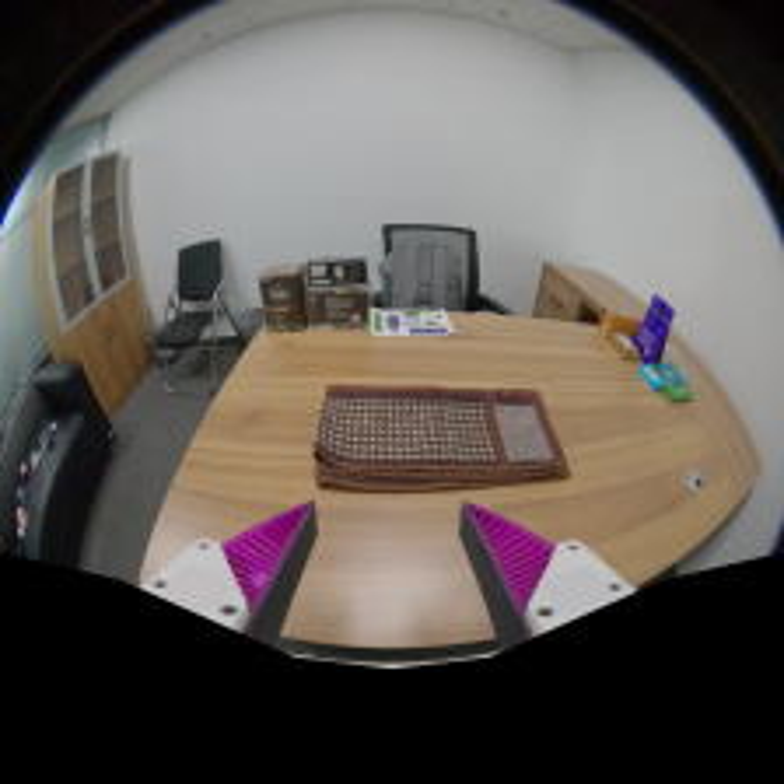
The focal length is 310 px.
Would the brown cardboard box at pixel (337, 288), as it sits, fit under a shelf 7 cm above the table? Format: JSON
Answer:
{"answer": false}
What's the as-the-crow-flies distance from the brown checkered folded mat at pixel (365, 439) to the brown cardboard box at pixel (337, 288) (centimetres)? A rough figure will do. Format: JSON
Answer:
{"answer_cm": 37}
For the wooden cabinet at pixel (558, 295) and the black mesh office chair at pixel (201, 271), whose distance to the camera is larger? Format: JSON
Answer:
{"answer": "black mesh office chair"}
